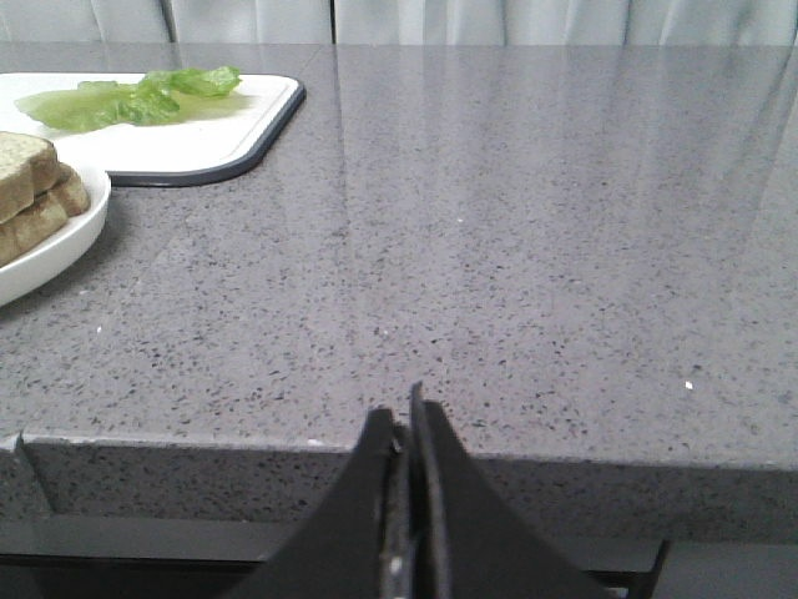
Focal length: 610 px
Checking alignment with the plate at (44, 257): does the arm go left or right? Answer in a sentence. From the hand's current position, the plate at (44, 257) is to the left.
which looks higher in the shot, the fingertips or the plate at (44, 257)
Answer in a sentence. The plate at (44, 257) is higher in the shot.
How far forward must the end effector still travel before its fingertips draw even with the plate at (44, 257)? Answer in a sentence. For the fingertips to be even with the plate at (44, 257), the arm must advance 0.149 metres.
